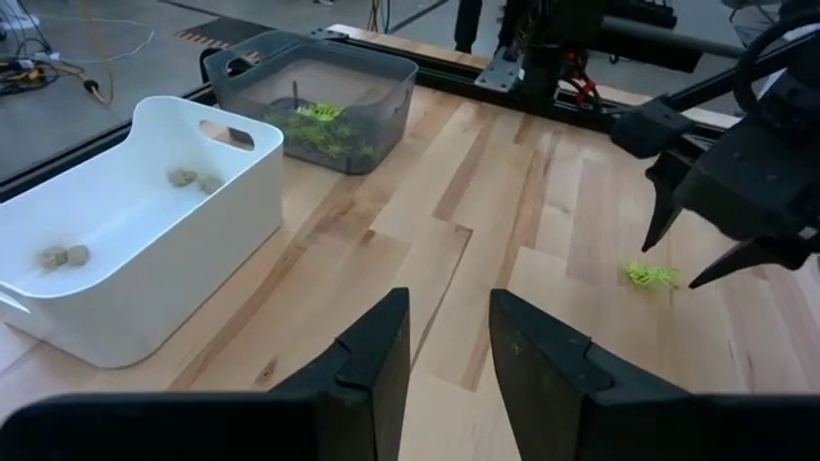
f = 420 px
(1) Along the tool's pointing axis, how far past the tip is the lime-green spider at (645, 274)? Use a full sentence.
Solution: In the gripper's forward direction, the gap from the tips to the lime-green spider at (645, 274) measures 23.3 centimeters.
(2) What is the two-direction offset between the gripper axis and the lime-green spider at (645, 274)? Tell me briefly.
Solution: Move 19.3 centimeters right and 10.2 centimeters down.
